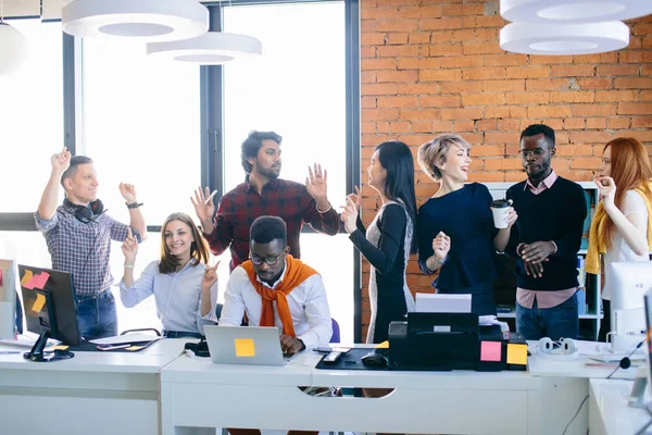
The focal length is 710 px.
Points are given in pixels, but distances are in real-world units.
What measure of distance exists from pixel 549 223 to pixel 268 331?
1.59m

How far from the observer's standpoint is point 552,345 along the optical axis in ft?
10.00

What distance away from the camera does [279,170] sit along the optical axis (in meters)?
3.93

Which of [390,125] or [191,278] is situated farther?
[390,125]

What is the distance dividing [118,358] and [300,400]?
85 centimetres

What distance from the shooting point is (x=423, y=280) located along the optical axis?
4809 millimetres

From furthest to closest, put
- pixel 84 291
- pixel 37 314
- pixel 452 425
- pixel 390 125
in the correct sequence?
pixel 390 125 → pixel 84 291 → pixel 37 314 → pixel 452 425

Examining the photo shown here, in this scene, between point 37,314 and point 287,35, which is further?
point 287,35

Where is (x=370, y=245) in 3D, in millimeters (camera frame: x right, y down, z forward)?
(215, 136, 3475)

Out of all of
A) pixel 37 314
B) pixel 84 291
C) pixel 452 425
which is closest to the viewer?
pixel 452 425

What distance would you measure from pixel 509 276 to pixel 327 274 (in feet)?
4.39

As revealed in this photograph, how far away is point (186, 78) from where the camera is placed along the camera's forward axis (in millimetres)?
5293

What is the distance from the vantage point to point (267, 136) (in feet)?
12.8

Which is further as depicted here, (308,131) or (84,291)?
(308,131)

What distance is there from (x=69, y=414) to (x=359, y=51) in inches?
121

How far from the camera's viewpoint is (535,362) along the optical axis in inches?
113

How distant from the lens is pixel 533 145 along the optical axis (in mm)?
3570

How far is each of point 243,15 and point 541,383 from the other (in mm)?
3568

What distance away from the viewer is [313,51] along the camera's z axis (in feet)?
16.9

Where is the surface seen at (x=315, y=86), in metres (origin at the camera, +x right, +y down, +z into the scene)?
(-0.07, -0.95, 5.14)

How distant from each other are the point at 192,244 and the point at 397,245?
3.75ft

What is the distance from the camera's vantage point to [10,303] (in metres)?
3.26

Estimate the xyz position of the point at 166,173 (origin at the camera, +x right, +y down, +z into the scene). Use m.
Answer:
(-1.20, -0.33, 5.34)
